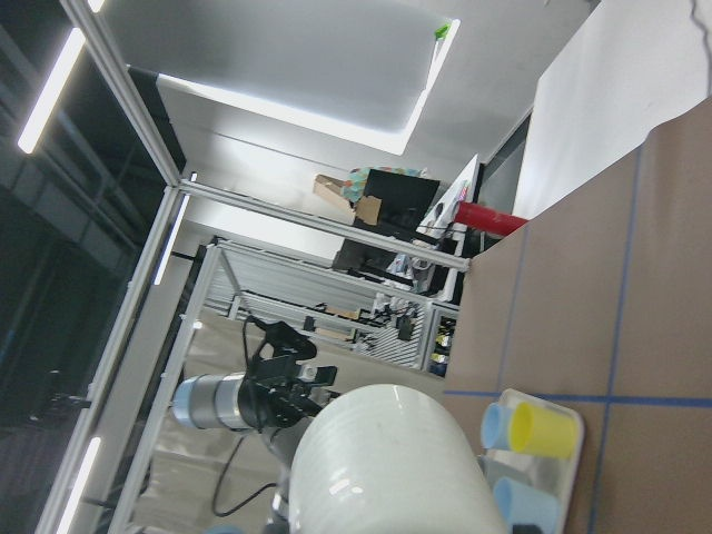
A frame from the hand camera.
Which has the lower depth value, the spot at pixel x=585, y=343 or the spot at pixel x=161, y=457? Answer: the spot at pixel x=585, y=343
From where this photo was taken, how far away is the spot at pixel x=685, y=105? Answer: 35.3 in
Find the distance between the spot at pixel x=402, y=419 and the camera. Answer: 7.8 in
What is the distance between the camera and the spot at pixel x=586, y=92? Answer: 51.4 in
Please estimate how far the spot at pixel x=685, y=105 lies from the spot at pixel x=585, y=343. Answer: 18.6 in
